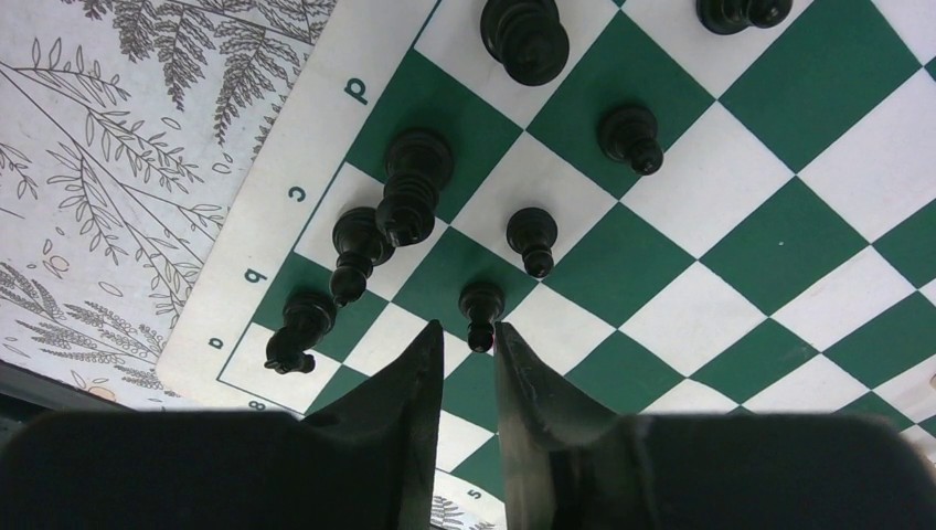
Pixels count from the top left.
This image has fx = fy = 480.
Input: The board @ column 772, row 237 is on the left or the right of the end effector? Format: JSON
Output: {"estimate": "right"}
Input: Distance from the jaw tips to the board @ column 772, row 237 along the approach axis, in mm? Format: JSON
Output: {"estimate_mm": 24}
